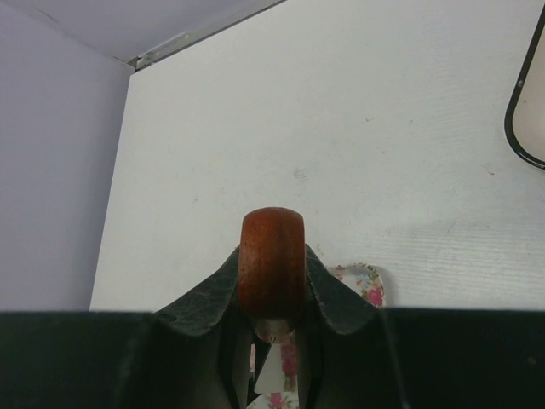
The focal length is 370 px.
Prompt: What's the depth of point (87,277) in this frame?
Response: 77.3 centimeters.

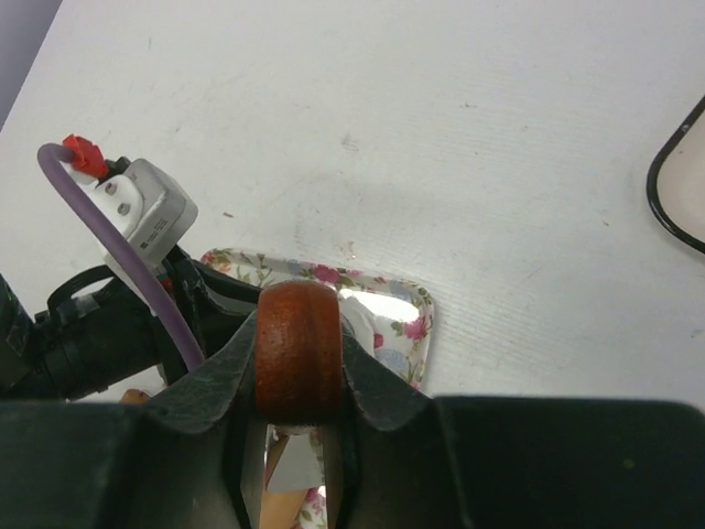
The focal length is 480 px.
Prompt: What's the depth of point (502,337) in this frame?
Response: 34.9 centimeters.

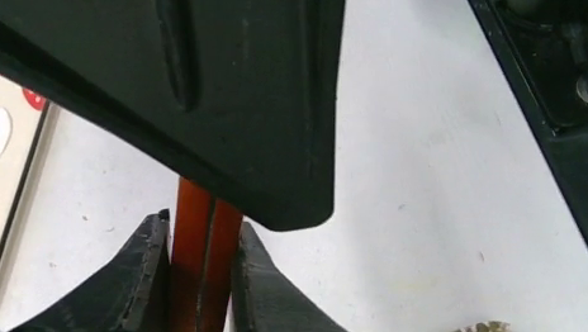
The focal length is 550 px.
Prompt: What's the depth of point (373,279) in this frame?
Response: 36.4 centimeters.

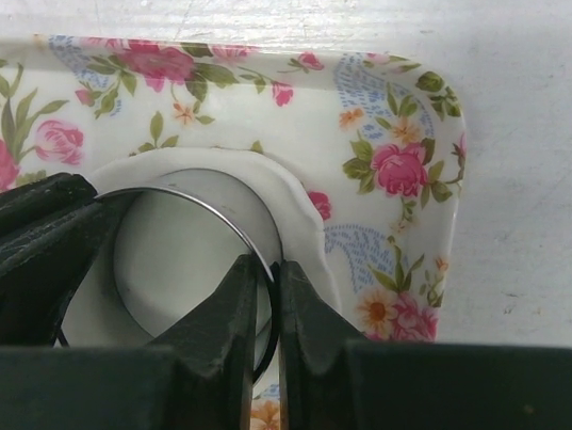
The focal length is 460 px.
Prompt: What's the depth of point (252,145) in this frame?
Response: 14.9 centimeters.

